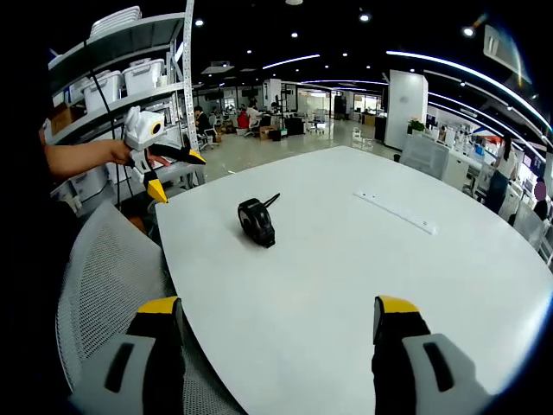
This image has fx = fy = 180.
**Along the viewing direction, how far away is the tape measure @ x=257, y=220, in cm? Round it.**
37 centimetres.

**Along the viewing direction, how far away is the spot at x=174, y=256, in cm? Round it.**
37 centimetres.

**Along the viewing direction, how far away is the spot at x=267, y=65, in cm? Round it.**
441 centimetres.

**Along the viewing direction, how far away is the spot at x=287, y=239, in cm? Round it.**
41 centimetres.

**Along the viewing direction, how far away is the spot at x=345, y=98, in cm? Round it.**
522 centimetres.

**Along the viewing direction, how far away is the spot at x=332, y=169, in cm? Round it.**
78 centimetres.

